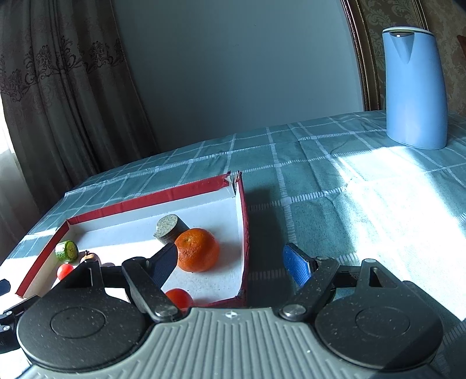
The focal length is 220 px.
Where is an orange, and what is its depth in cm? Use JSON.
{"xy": [198, 250], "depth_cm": 18.8}
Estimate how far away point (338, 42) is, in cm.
70.7
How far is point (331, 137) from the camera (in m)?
0.410
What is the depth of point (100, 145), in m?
0.951
